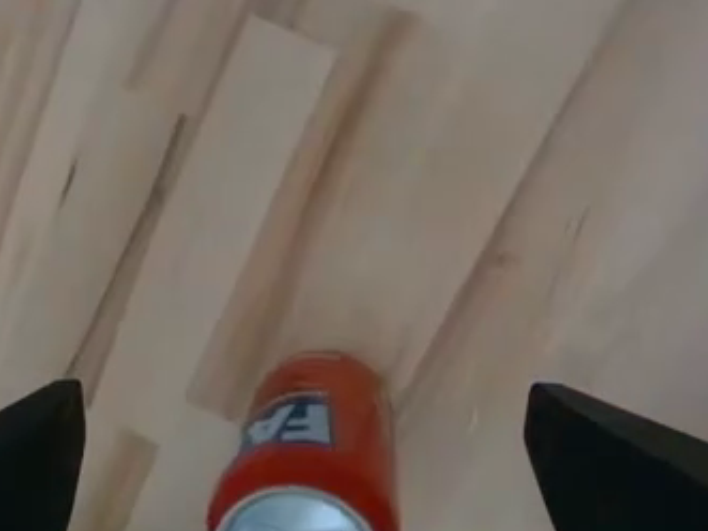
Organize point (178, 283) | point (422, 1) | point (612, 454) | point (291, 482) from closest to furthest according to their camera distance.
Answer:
1. point (612, 454)
2. point (291, 482)
3. point (422, 1)
4. point (178, 283)

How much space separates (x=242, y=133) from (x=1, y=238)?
12.8 centimetres

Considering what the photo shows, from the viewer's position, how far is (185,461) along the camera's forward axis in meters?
0.335

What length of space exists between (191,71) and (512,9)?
0.441 ft

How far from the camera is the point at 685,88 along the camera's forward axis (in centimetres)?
29.9

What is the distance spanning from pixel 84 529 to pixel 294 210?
0.668ft

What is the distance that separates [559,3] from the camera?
292 mm

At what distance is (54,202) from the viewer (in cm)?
31.0

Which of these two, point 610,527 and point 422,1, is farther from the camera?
point 422,1

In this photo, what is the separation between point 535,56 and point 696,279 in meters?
0.116

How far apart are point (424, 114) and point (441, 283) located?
2.90 inches

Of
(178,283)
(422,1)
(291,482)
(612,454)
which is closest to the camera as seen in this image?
(612,454)

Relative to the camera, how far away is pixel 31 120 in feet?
0.993

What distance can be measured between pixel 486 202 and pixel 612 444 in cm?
22.5

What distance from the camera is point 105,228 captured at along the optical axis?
1.024 ft

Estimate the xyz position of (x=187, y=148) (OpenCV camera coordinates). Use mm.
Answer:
(-75, -52, 305)

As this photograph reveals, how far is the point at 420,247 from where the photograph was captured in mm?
313

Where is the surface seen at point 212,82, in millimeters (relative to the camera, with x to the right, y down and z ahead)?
(-62, -79, 299)

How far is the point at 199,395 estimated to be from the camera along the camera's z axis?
0.328 m

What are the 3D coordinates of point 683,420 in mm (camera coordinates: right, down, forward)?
(145, 70, 327)

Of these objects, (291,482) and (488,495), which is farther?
(488,495)

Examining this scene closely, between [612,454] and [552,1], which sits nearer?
[612,454]

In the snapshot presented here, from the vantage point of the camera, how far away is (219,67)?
0.298 metres
